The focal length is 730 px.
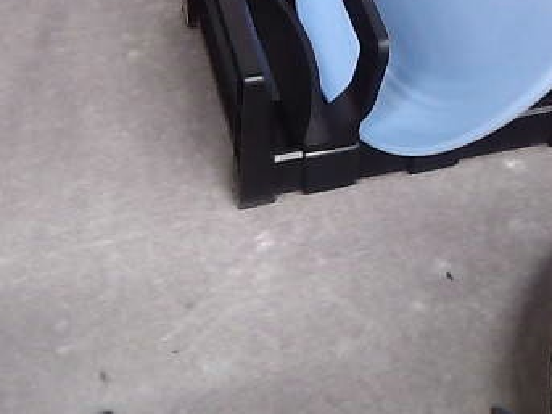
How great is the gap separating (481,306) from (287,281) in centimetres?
8.3

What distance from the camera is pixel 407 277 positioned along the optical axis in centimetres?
30.8

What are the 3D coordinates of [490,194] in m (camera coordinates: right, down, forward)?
(0.099, -0.006, 0.334)

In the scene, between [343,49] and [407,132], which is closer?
[407,132]

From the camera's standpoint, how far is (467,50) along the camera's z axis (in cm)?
29.4

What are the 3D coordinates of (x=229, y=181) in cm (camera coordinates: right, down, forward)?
(-2.1, -1.1, 32.9)

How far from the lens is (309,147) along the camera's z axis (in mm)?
310

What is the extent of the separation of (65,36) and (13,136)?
0.208 feet

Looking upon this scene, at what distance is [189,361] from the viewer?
0.928ft

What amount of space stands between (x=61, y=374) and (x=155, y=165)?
0.102 m

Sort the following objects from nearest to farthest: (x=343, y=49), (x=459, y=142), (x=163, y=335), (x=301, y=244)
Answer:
(x=459, y=142)
(x=163, y=335)
(x=301, y=244)
(x=343, y=49)

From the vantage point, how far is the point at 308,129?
313 mm

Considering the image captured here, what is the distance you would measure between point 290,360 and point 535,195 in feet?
0.462

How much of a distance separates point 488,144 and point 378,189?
0.058 metres

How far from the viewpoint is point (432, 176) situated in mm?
338

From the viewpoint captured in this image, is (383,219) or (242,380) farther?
(383,219)

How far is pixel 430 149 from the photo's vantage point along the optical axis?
0.905 feet

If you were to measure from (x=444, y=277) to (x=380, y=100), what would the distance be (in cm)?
8.1

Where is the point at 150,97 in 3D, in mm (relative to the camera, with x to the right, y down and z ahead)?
(-59, -51, 351)

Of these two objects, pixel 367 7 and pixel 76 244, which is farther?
pixel 76 244

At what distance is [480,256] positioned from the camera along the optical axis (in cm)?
31.6

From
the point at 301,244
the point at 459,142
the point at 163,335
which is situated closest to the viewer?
the point at 459,142

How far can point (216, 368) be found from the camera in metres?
0.282
